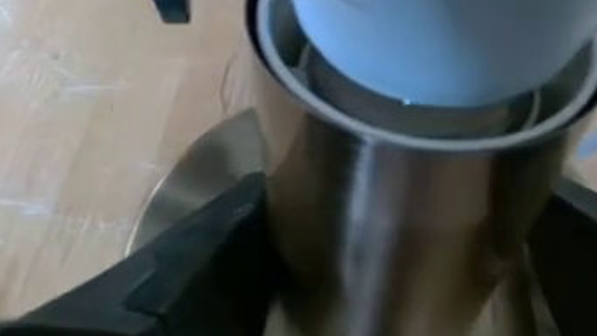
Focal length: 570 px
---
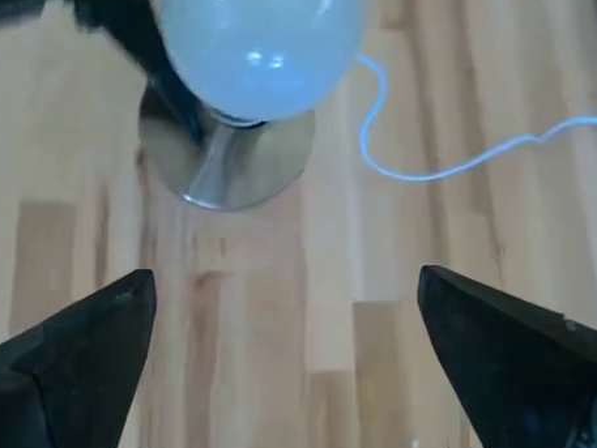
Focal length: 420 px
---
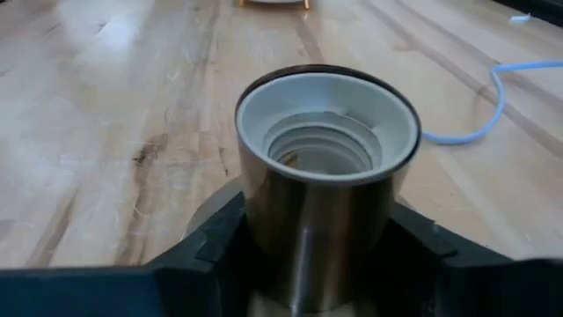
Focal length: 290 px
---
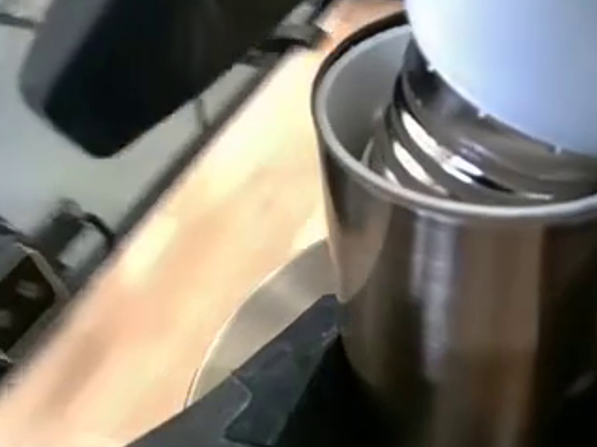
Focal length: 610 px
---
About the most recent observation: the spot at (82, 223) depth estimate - 37.2 centimetres.
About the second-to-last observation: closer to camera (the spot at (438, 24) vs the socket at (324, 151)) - The socket at (324, 151).
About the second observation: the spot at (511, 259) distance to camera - 38.5 centimetres.
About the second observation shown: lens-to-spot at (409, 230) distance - 37.2 centimetres.
